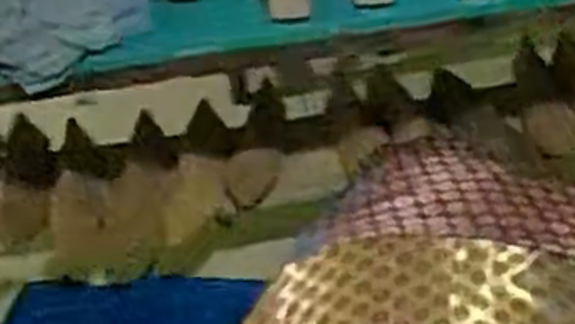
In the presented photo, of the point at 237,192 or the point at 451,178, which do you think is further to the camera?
the point at 237,192

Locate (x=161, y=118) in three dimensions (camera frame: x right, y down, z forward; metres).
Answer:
(-0.195, -0.069, 1.729)

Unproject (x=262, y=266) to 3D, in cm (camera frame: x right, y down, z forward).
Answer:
(-4.1, 17.5, 183.5)

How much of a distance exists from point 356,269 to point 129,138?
32.40 inches

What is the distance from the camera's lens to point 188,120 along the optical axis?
5.675 feet

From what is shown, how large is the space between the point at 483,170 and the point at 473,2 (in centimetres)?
21.5

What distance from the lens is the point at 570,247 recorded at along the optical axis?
0.97 m

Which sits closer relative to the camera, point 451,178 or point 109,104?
point 451,178

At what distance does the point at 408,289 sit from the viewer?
957mm

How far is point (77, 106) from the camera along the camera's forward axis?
5.710ft

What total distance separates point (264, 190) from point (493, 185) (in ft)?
2.05

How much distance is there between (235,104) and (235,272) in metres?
0.33

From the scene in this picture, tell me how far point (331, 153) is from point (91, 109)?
15.56 inches

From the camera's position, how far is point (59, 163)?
5.478 feet

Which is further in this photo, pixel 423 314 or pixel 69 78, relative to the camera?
pixel 69 78

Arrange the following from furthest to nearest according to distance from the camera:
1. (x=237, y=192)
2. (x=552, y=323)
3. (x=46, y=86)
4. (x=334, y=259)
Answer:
1. (x=237, y=192)
2. (x=46, y=86)
3. (x=334, y=259)
4. (x=552, y=323)

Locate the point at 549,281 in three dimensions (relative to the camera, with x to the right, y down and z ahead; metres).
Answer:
(0.233, 0.107, 0.947)

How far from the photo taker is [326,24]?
1222 millimetres

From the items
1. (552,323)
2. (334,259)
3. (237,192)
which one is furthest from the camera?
(237,192)

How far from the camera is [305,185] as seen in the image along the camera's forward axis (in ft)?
5.31

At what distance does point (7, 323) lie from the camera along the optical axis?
1880 millimetres

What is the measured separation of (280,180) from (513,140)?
1.264 feet

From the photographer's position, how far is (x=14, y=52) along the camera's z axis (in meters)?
1.20
